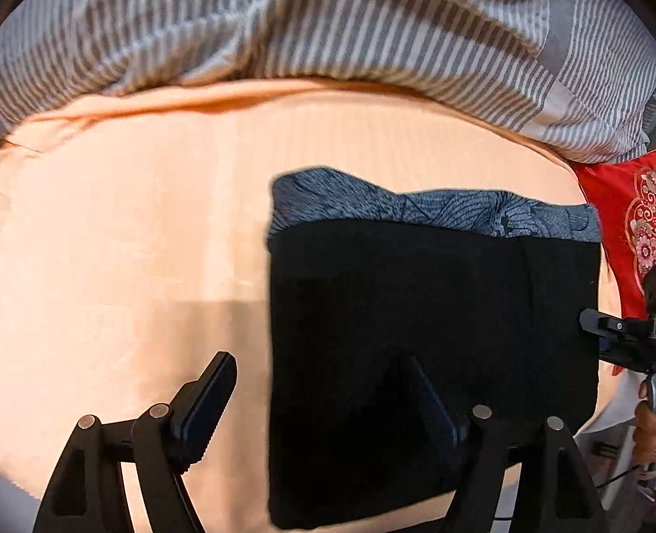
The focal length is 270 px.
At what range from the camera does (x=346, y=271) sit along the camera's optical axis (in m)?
0.13

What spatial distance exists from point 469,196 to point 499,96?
0.731 feet

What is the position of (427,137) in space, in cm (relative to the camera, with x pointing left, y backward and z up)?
(-11.0, -26.5, 14.3)

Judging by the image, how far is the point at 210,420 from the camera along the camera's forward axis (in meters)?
0.07

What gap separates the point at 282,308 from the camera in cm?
12.8

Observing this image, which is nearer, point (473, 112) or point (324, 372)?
point (324, 372)

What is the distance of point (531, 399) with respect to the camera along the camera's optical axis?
124 mm

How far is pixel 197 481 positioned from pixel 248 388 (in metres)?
0.09

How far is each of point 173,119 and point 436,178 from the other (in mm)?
280

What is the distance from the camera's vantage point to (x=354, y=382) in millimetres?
116

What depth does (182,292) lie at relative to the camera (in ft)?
0.63

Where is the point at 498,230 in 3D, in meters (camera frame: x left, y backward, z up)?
(-0.111, -0.153, 0.025)

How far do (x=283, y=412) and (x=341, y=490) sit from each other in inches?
2.08

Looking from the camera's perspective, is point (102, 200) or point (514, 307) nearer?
point (514, 307)

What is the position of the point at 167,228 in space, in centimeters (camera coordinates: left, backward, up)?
(13.3, -19.9, 3.3)

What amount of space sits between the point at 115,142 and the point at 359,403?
31.3 cm

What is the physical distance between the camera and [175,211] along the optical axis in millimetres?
205

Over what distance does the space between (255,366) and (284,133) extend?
21.5 centimetres

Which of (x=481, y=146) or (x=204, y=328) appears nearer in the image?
(x=204, y=328)

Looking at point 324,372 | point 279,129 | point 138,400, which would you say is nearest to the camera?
point 324,372

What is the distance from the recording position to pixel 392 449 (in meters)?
0.11

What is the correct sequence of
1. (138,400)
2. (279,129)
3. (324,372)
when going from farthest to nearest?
(279,129), (138,400), (324,372)

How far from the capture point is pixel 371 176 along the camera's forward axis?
24.8 centimetres
